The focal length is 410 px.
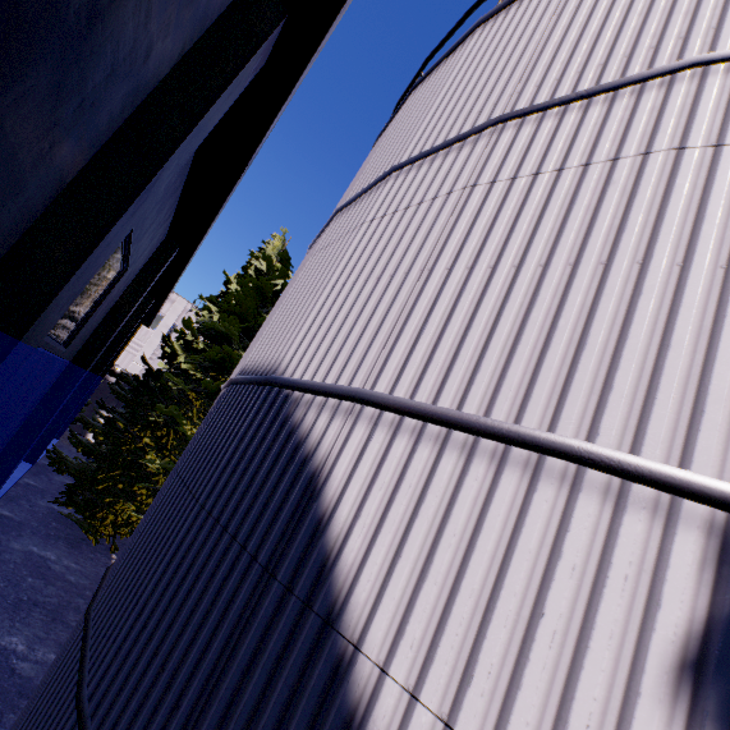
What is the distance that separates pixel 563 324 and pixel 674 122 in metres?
1.73

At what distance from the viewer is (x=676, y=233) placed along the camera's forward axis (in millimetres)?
2488

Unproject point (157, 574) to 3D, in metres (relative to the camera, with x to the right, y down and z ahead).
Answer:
(-1.86, 1.88, 3.58)

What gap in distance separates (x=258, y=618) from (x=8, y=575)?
11.2 meters

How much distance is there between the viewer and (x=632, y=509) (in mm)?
1899

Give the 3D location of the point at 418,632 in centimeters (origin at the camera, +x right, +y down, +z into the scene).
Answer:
(26, 133, 203)

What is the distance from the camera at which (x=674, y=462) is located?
1928 mm

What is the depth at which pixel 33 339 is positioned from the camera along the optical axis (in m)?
4.01

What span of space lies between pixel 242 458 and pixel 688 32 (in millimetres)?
5035

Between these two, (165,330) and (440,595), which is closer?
(440,595)

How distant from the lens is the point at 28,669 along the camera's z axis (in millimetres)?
7183

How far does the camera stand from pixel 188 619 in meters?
2.96

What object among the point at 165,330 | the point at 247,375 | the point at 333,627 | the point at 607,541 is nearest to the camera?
the point at 607,541

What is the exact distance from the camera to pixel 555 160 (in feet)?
11.0

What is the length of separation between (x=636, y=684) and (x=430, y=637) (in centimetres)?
83

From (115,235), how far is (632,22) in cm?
539

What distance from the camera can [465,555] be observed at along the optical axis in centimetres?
211

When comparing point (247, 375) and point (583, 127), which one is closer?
point (583, 127)

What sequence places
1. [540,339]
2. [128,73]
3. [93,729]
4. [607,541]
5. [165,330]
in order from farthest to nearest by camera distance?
1. [165,330]
2. [128,73]
3. [93,729]
4. [540,339]
5. [607,541]

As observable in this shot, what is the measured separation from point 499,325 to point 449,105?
383cm

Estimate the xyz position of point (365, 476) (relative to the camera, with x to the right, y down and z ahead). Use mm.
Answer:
(-6, 735, 2696)

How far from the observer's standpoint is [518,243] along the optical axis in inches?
121
